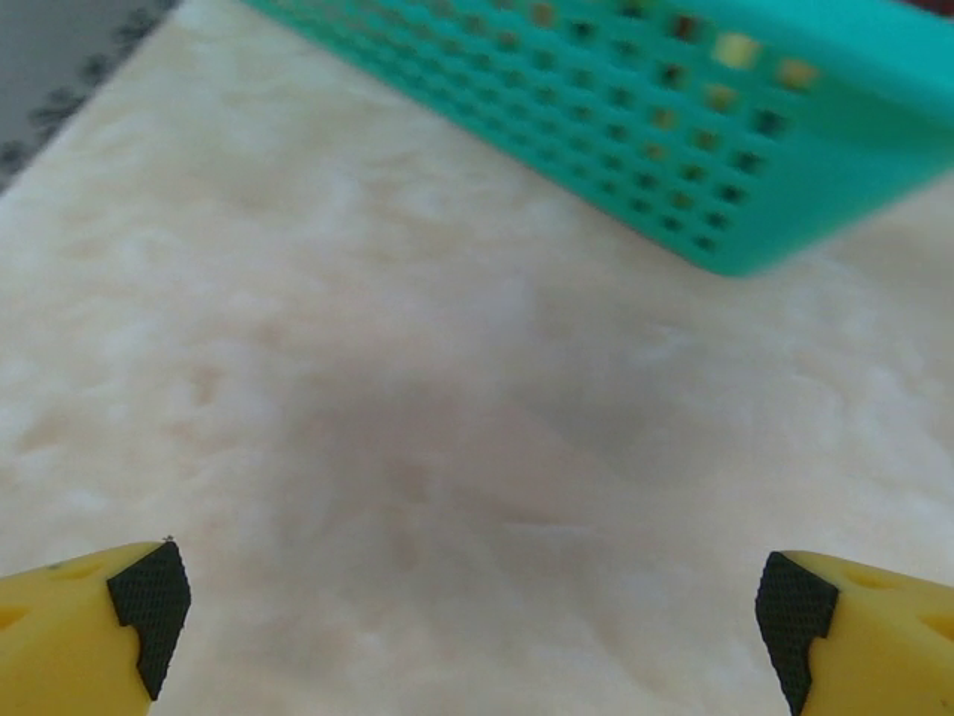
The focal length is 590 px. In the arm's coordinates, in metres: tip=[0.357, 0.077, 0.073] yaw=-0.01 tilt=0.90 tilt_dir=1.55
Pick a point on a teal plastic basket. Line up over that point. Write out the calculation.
Teal plastic basket: at (717, 118)
Spot straight below the gripper: (468, 601)
Error right in the picture ≈ 0.050 m
Error up in the picture ≈ 0.089 m
Picture right, in the arm's axes = (cos(yaw), sin(yaw)) = (cos(-0.01), sin(-0.01)) = (1.000, -0.010)
Picture up, in the arm's axes = (-sin(yaw), cos(yaw)) = (0.010, 1.000)
Move = error right * picture right + error up * picture up = 0.050 * (1.000, -0.010) + 0.089 * (0.010, 1.000) = (0.051, 0.088) m
Goal = tip + move = (0.357, 0.077) + (0.051, 0.088) = (0.408, 0.165) m
Distance to move = sqrt(0.051^2 + 0.088^2) = 0.102 m
Lined up already (within 0.02 m)? 0.102 >= 0.02, so no
